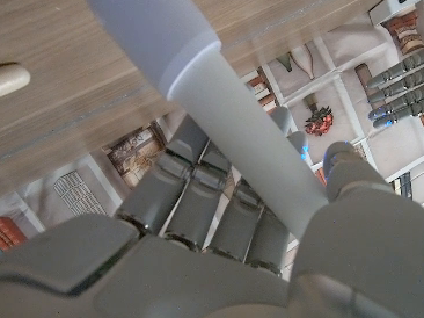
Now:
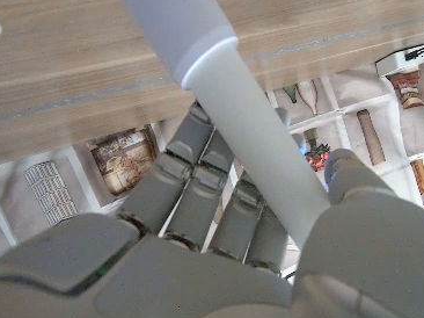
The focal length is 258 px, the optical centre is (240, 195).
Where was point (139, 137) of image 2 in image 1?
[148, 134]
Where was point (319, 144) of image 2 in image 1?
[320, 108]
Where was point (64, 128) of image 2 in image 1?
[80, 140]
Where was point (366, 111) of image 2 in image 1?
[364, 65]
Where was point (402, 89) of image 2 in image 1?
[400, 34]
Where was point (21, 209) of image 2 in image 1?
[57, 218]
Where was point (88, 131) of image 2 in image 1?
[102, 138]
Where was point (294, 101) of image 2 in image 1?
[290, 69]
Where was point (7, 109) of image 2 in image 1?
[35, 135]
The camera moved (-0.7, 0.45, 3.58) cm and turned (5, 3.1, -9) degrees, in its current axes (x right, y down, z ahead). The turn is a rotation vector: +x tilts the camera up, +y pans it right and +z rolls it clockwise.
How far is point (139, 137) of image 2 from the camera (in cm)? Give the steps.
In image 1: (148, 134)
Lens distortion: small, but non-square pixels can throw off triangulation
Depth ≈ 61.9 cm
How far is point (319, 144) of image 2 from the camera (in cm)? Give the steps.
In image 1: (320, 108)
Lens distortion: small, but non-square pixels can throw off triangulation
Depth ≈ 75.0 cm
